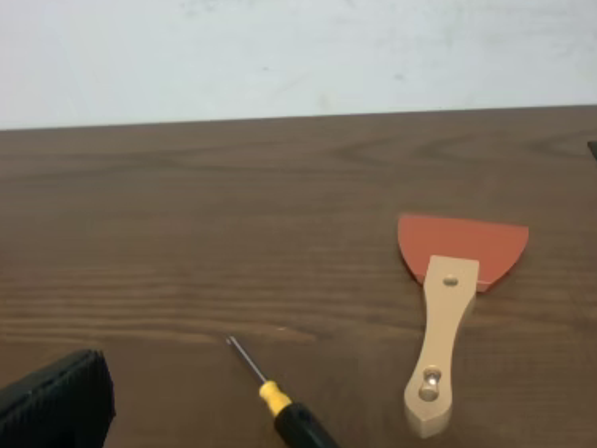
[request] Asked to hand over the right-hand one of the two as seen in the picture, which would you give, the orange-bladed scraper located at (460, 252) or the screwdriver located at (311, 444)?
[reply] The orange-bladed scraper.
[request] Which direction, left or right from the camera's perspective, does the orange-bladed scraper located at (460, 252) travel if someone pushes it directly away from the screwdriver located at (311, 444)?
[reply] Right.
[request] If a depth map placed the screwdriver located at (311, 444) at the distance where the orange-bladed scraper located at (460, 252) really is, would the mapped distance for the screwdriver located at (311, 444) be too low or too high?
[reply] Too high.
